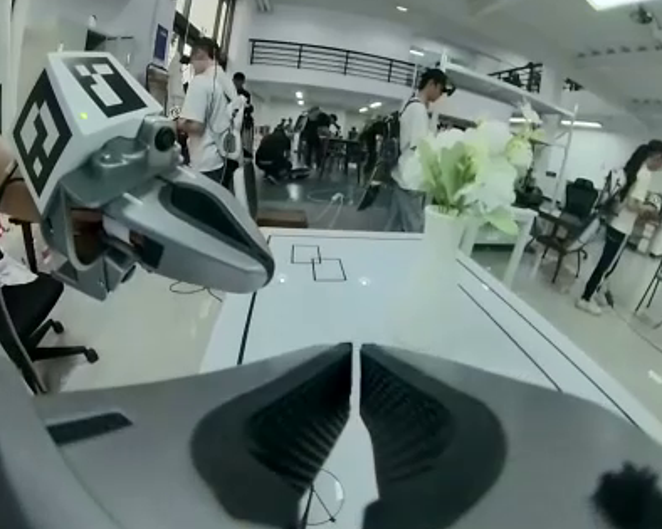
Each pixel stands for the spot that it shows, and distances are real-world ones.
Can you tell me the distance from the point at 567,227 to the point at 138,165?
3145 millimetres

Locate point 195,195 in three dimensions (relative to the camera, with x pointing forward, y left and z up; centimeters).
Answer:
(17.3, 10.1, 4.8)

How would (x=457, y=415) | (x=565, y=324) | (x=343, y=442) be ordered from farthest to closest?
(x=565, y=324) > (x=343, y=442) > (x=457, y=415)

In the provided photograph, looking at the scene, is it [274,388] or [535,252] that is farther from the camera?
[535,252]

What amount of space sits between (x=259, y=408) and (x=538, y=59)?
13.389 feet

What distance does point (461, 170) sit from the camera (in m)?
0.220

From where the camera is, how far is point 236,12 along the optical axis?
11.429 ft

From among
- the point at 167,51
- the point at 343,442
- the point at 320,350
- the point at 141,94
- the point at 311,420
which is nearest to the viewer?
the point at 311,420

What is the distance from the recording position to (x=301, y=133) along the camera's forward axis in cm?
385.1

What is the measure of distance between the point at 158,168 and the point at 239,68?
19.684ft

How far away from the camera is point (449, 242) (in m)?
0.290

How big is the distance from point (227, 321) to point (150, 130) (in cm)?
31.1

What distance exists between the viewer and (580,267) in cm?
238.0

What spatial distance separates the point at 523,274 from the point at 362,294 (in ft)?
8.694

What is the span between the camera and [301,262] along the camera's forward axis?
0.573m

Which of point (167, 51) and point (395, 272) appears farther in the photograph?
point (167, 51)

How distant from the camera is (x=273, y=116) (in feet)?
14.870

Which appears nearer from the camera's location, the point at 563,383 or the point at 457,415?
the point at 457,415

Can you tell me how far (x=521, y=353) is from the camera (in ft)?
1.124

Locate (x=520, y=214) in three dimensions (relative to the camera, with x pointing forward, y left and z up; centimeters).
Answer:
(146.1, -132.7, 31.4)

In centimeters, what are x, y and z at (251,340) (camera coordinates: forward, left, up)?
(36.2, 11.5, -11.0)

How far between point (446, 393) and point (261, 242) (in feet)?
0.476

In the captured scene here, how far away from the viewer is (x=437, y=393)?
6.7 cm
